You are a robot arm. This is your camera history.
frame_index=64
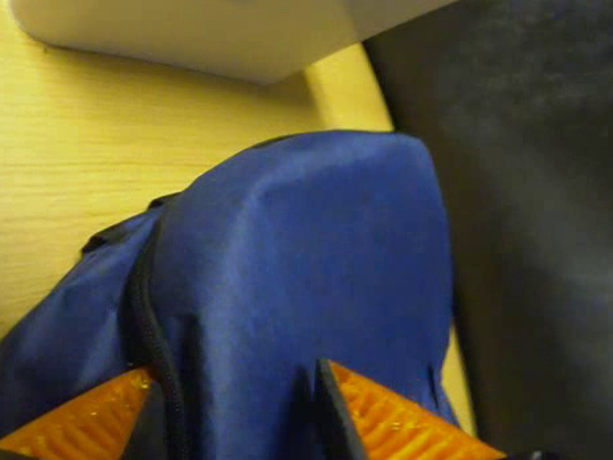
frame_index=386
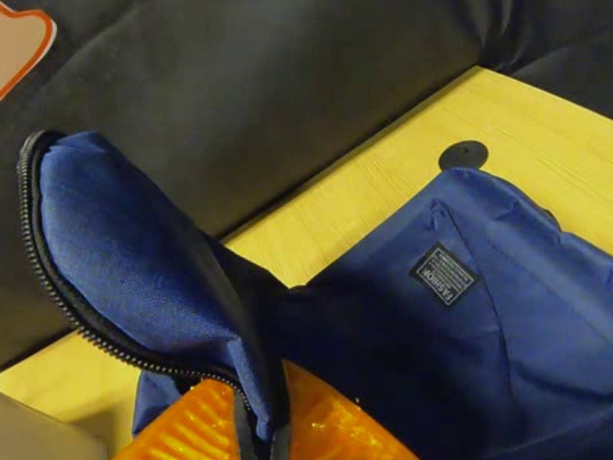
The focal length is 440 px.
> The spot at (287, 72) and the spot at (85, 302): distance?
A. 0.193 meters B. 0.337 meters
B
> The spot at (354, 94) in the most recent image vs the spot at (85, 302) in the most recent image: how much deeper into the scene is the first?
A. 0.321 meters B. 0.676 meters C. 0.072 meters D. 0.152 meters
A
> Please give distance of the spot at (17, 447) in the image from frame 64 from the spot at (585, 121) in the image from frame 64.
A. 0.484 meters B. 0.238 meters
A
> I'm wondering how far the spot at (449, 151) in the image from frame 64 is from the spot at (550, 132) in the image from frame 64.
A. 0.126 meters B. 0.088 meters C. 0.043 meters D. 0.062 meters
A
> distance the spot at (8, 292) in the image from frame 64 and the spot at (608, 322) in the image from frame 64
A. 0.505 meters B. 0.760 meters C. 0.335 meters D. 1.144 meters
A
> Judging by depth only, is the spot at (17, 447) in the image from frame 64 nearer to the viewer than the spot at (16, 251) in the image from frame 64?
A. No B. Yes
B
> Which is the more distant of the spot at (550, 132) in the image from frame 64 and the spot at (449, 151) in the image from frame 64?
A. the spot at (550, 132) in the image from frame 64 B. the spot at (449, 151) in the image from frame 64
B
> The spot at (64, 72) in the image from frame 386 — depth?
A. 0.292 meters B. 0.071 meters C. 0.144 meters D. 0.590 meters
A
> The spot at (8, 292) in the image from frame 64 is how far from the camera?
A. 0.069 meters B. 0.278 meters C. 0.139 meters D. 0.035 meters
C
